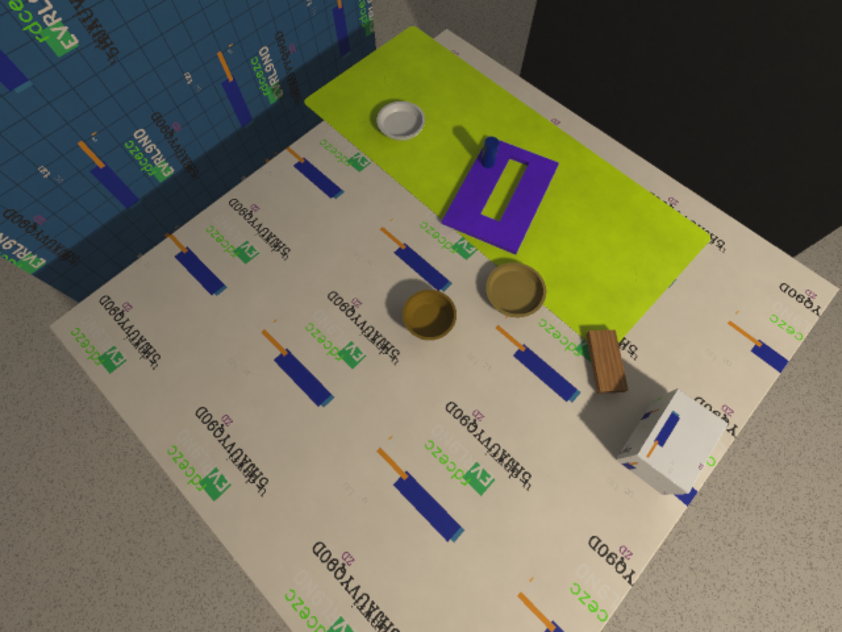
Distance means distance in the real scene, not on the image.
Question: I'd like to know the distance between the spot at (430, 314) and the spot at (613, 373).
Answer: Around 242 millimeters

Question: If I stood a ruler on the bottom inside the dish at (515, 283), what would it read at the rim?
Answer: Around 10 millimeters

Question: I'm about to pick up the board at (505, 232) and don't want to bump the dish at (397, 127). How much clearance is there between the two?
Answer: Around 97 millimeters

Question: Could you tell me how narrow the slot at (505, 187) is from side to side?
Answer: Around 31 millimeters

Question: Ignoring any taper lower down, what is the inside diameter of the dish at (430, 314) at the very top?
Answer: Around 62 millimeters

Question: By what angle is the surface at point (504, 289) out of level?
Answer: Around 0°

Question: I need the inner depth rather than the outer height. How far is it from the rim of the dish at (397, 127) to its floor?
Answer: Around 11 millimeters

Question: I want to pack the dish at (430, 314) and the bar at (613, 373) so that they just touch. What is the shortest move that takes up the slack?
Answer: Around 172 millimeters

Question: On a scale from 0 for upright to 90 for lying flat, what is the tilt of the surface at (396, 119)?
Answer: Around 89°

